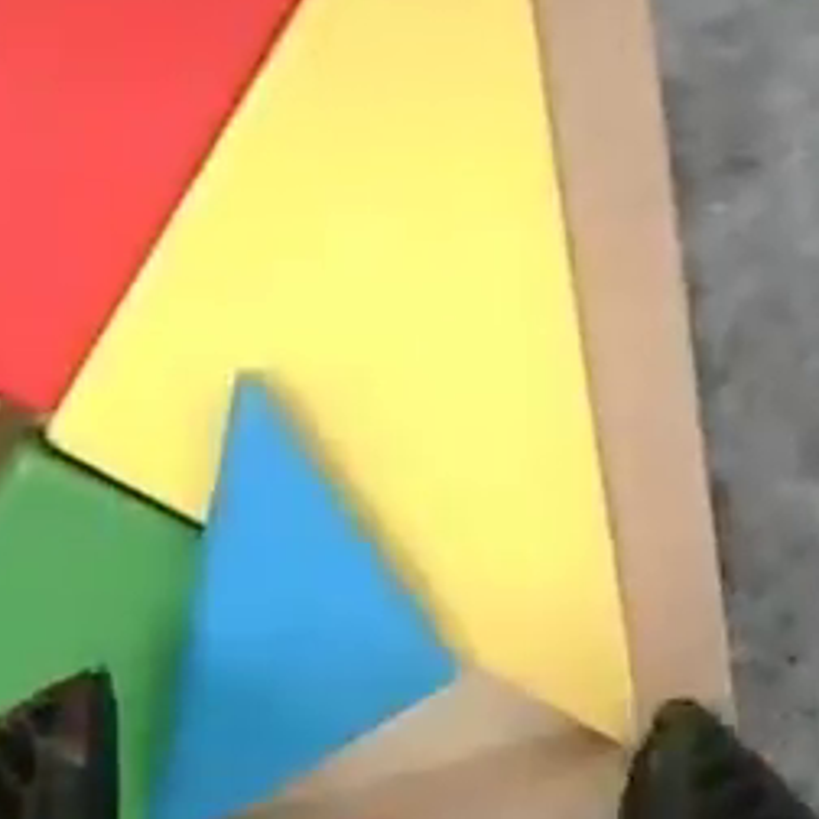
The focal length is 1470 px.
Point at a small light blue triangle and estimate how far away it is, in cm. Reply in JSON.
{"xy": [287, 622], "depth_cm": 14.5}
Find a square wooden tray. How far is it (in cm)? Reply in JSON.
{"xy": [593, 199], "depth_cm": 13.4}
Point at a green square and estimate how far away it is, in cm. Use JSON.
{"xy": [30, 635], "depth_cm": 14.7}
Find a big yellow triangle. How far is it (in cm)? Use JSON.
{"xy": [394, 313], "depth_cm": 13.6}
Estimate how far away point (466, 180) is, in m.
0.132
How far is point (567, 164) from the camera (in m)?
0.133
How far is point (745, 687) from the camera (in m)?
0.170
